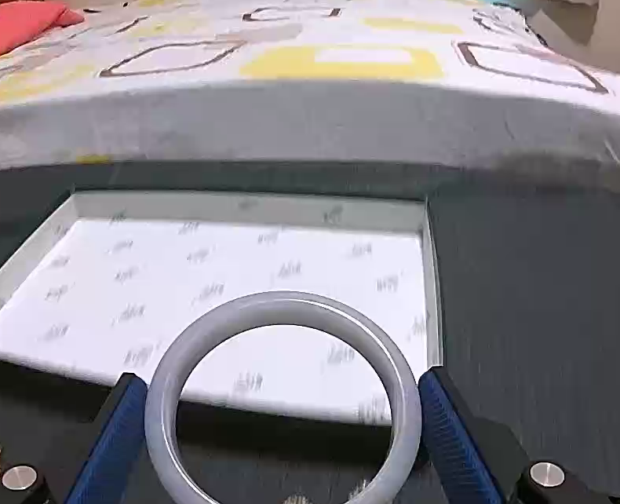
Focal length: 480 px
Roughly how far is the spot at (x=27, y=37) from the spot at (x=359, y=398) in the actual scene?
1.574 metres
What distance separates the spot at (x=520, y=300) from the spot at (x=586, y=242)?
0.130 metres
camera to the spot at (x=27, y=37) distance pls
1.254 metres
